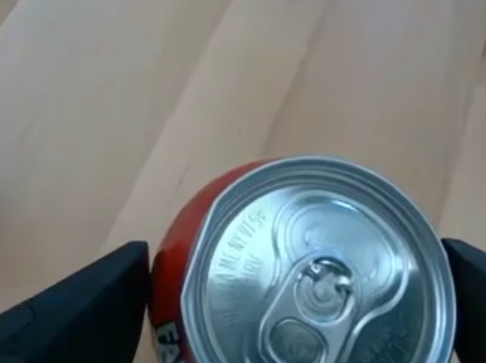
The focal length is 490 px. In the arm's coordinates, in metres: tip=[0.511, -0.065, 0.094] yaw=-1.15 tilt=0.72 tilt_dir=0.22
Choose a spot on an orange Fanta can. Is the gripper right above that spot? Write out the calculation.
Orange Fanta can: at (319, 299)
Spot straight below the gripper: (285, 261)
Offset right in the picture ~ 0.003 m
Offset up in the picture ~ -0.010 m
Picture right, in the arm's axes = (cos(yaw), sin(yaw)) = (cos(-1.15), sin(-1.15)) = (0.408, -0.913)
Picture up, in the arm's axes = (-sin(yaw), cos(yaw)) = (0.913, 0.408)
Move = offset right * picture right + offset up * picture up = 0.003 * (0.408, -0.913) + (-0.010) * (0.913, 0.408) = (-0.008, -0.007) m
Goal = tip + move = (0.511, -0.065) + (-0.008, -0.007) = (0.503, -0.072) m
Distance to move = sqrt((-0.008)**2 + (-0.007)**2) = 0.011 m
Lined up (within 0.02 m)? 0.011 < 0.02, so yes
